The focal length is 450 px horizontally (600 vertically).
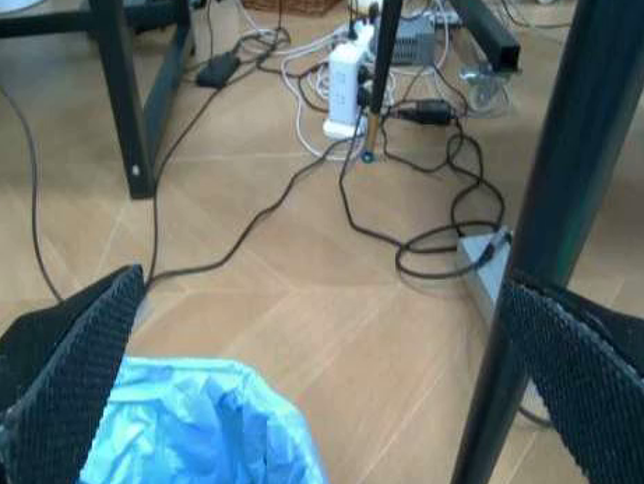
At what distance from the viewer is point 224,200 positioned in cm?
100.9

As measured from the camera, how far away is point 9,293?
0.823m

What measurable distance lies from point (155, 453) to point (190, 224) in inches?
24.16

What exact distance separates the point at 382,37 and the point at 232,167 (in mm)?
405

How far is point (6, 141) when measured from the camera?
1.209m

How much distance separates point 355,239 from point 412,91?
0.583m

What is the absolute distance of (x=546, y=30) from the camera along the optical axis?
166.6cm

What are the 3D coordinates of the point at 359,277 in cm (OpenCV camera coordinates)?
(6.8, 5.2, 85.2)

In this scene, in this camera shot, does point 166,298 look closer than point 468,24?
Yes

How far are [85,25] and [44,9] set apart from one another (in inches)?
29.34

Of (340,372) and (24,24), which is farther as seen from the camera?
(24,24)

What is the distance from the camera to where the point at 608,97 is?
0.282m

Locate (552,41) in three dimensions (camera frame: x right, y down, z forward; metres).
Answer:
(0.763, -0.497, 1.604)

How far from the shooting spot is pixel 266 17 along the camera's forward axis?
180.6 centimetres

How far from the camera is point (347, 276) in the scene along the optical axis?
2.793 ft

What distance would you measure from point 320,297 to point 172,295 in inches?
10.69

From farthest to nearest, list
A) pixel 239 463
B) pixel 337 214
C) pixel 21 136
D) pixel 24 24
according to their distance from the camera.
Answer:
1. pixel 24 24
2. pixel 21 136
3. pixel 337 214
4. pixel 239 463

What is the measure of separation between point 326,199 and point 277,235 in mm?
145

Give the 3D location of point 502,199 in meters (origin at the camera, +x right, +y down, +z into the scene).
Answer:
(0.385, -0.066, 1.015)

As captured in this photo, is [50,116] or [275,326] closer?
[275,326]

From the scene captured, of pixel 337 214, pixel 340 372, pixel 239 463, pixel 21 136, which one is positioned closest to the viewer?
pixel 239 463

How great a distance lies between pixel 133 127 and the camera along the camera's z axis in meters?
0.932

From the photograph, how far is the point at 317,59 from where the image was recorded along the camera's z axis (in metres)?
1.519
